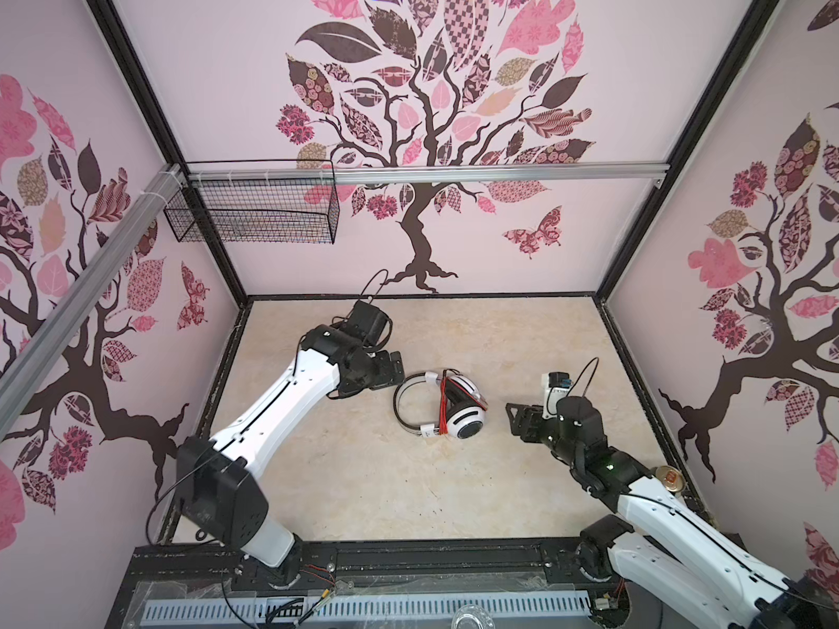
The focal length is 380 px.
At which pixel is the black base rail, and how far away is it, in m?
(422, 567), 0.771 m
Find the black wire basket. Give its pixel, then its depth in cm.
(238, 213), 122.7 cm
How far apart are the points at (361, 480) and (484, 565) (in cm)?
31.2
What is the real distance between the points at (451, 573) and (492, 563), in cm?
8.9
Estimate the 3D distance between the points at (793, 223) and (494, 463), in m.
0.722
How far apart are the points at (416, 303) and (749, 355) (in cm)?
79.6
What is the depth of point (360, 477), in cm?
88.1
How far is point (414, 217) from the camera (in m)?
1.065
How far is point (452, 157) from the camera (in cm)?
93.3
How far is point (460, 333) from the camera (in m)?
1.140
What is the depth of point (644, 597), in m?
0.728
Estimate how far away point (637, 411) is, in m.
0.989
